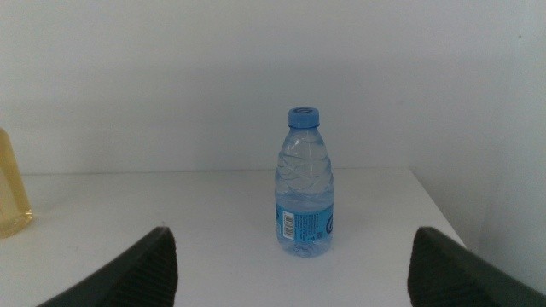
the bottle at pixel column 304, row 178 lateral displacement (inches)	1.0 right
